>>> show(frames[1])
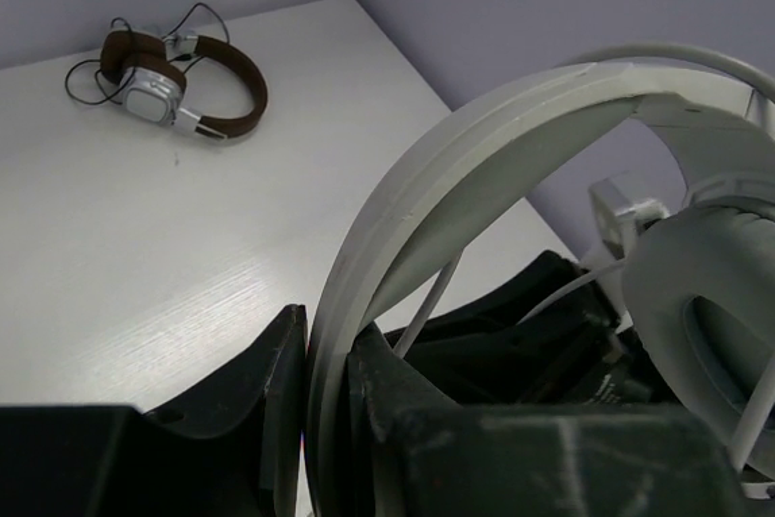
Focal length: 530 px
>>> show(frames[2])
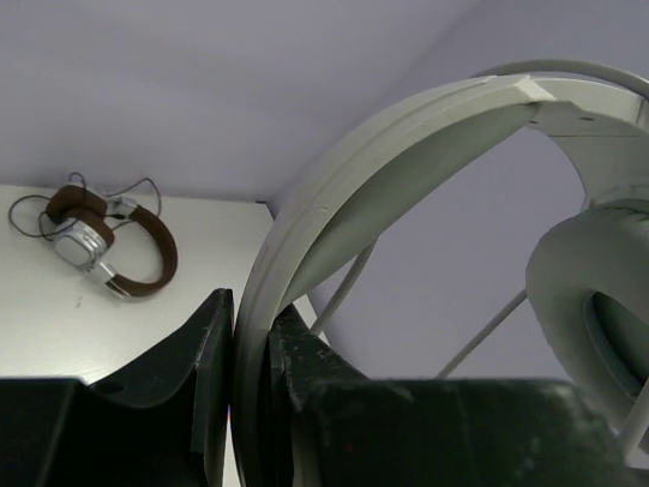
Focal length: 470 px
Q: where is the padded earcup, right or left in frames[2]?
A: Left
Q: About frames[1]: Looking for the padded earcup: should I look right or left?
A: Right
